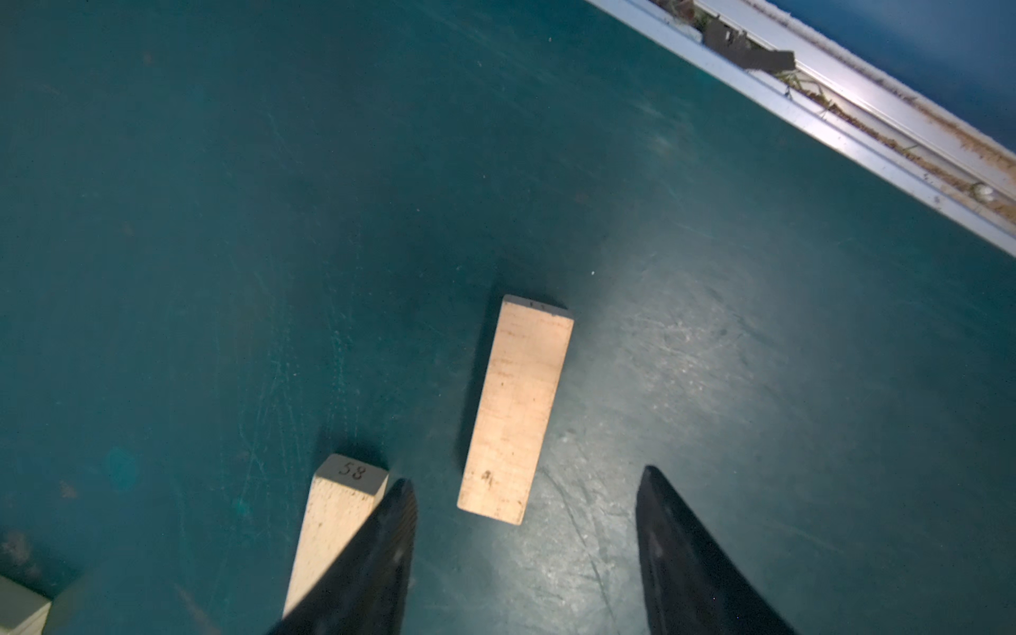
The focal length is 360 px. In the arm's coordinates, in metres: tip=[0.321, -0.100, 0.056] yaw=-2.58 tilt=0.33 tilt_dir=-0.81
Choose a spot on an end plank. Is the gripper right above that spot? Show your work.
End plank: at (514, 409)
Going straight down, the gripper lands at: (512, 433)
Gap right in the picture ≈ 0.001 m
Gap up in the picture ≈ 0.009 m
Picture right, in the arm's axes = (cos(yaw), sin(yaw)) = (cos(-2.58), sin(-2.58)) = (-0.846, -0.533)
Picture up, in the arm's axes = (-sin(yaw), cos(yaw)) = (0.533, -0.846)
Move = gap right × picture right + gap up × picture up = 0.001 × (-0.846, -0.533) + 0.009 × (0.533, -0.846) = (0.004, -0.008) m
New position = tip + move = (0.321, -0.100) + (0.004, -0.008) = (0.325, -0.108) m
Length of the move = √(0.004² + (-0.008)²) = 0.009 m
Lined up (within 0.02 m)? 0.009 < 0.02, so yes
